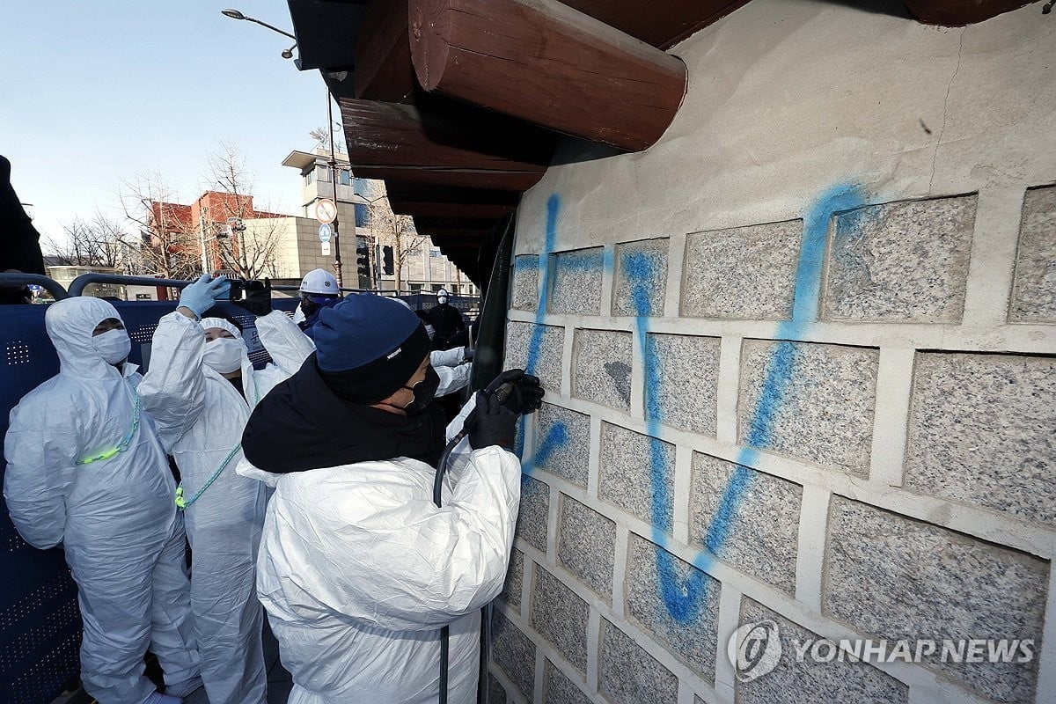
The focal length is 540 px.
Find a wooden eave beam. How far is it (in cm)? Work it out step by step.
Pixel: (443, 143)
Edge pixels: (344, 131), (549, 158)
Size in the image = √((549 - 344)² + (158 - 131)²) = 207 px
Actual size ≈ 63.9 cm
Distance from the camera = focal length · actual size / size in the image = 540 · 63.9 / 207 = 166.7 cm
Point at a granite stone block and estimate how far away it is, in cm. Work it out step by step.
Pixel: (899, 262)
Edge pixels: (823, 295), (973, 227)
Size in the image = √((973 - 823)² + (295 - 227)²) = 165 px
Actual size ≈ 31.2 cm
Distance from the camera = focal length · actual size / size in the image = 540 · 31.2 / 165 = 102.1 cm
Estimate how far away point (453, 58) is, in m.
1.052
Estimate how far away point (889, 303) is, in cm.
103.1
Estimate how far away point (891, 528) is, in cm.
103.6
